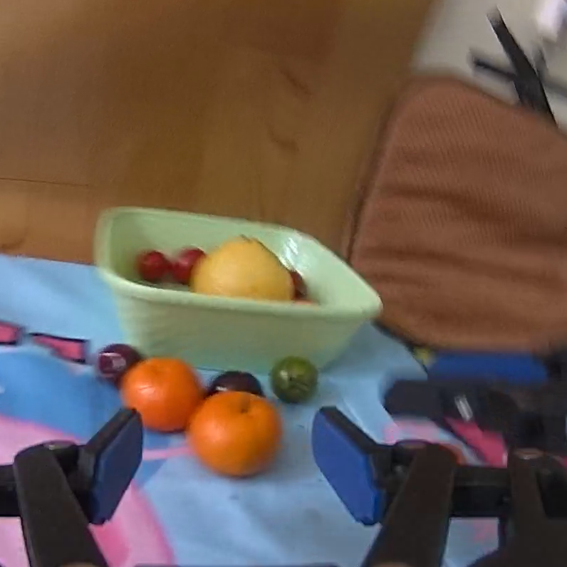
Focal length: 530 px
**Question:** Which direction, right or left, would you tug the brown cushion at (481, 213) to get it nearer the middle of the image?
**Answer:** left

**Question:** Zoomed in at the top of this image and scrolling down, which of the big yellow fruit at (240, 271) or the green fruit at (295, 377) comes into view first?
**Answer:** the big yellow fruit

